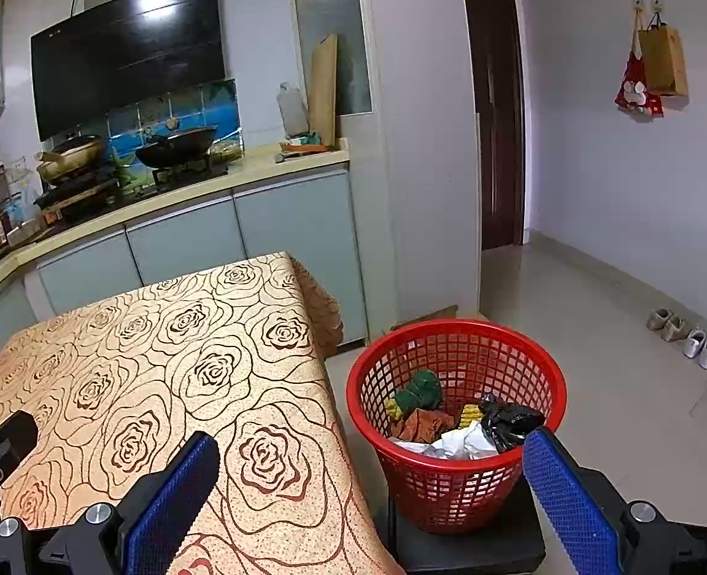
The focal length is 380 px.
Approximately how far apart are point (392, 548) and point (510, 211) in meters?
2.27

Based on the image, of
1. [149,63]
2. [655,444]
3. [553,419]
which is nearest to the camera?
[553,419]

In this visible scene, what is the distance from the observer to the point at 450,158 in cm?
101.5

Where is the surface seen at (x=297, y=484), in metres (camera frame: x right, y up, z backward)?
(-0.042, -0.140, -0.243)

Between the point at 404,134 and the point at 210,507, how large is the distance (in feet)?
3.10

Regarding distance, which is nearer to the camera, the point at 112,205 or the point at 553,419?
the point at 553,419

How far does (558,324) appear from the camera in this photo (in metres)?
1.49

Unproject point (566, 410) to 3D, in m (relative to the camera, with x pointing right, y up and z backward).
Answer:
(0.704, -0.392, -1.056)

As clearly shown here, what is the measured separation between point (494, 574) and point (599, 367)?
118.2 centimetres

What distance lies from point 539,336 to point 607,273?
78.7 centimetres

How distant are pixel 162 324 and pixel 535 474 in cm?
51.9

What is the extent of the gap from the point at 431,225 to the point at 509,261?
1235mm

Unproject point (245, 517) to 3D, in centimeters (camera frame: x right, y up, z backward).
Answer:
(-7.8, -15.7, -22.0)

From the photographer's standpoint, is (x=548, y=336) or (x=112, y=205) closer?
(x=112, y=205)

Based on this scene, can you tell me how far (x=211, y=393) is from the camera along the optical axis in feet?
1.14

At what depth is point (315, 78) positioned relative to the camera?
4.039 ft

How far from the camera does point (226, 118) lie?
1479 mm

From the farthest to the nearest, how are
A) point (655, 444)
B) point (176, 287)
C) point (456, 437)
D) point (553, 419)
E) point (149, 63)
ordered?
point (149, 63), point (655, 444), point (176, 287), point (456, 437), point (553, 419)

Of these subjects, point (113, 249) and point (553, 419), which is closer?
point (553, 419)

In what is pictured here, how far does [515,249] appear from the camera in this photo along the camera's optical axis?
226.7 centimetres

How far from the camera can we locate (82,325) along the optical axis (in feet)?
1.78

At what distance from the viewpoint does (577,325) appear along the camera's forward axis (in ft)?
4.81

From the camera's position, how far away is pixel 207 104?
142.4cm
